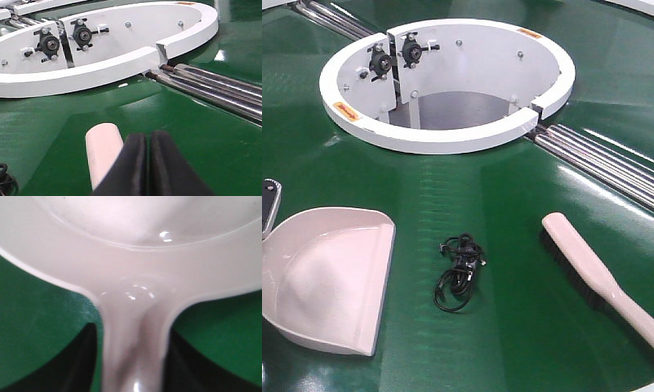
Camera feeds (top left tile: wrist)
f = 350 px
**Question:** Is the broom seen at (102, 149) on the gripper's right or left side?
**Answer:** From what I can see, left.

**Question:** What's the approach distance from the fingertips to the broom seen at (102, 149), in cm?
**Answer:** Something like 20.0 cm.

